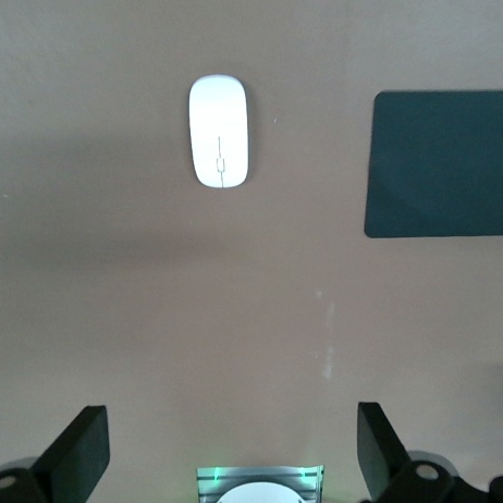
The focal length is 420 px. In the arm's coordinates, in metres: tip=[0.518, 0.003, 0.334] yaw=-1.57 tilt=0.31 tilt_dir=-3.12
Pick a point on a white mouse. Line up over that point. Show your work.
White mouse: pixel (218, 95)
Where the gripper would land: (248, 192)
Error right in the image ≈ -0.026 m
Error up in the image ≈ 0.103 m
Image right, in the arm's axes = (cos(yaw), sin(yaw)) = (cos(-1.57), sin(-1.57)) = (0.001, -1.000)
Image up, in the arm's axes = (-sin(yaw), cos(yaw)) = (1.000, 0.001)
Move = error right · image right + error up · image up = -0.026 · (0.001, -1.000) + 0.103 · (1.000, 0.001) = (0.103, 0.026) m
Goal = tip + move = (0.518, 0.003) + (0.103, 0.026) = (0.621, 0.029) m
Distance to move = √(0.103² + 0.026²) = 0.106 m
Lined up before the move (within 0.02 m)? 0.106 ≥ 0.02, so no
